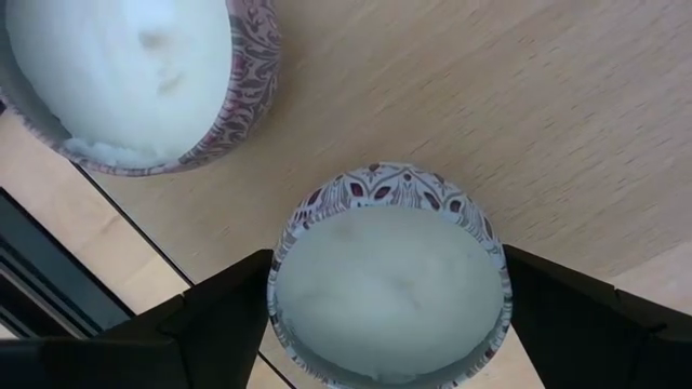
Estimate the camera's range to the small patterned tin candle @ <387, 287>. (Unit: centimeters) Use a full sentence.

The small patterned tin candle @ <387, 287> lies at roughly 8.7 centimeters from the camera.

